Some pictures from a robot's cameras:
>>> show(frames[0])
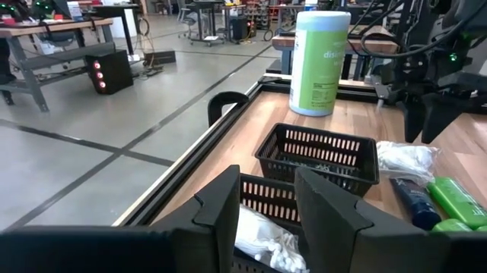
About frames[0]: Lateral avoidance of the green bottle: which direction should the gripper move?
Left

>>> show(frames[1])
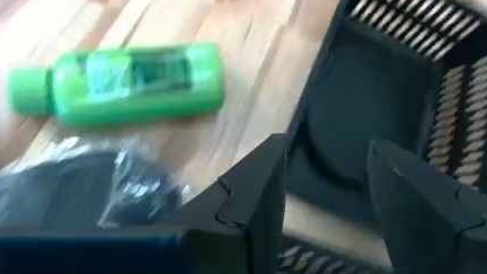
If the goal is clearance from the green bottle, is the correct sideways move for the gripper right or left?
Right

